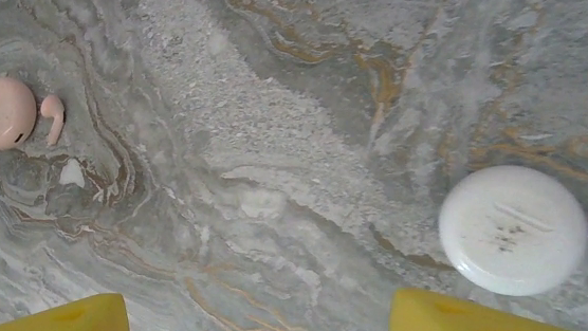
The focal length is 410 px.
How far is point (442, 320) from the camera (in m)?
0.07
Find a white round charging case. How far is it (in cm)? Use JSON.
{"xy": [513, 230], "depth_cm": 15.1}
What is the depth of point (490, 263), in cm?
15.4
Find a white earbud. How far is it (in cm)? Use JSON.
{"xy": [53, 108], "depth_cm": 26.6}
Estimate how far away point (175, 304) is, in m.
0.23
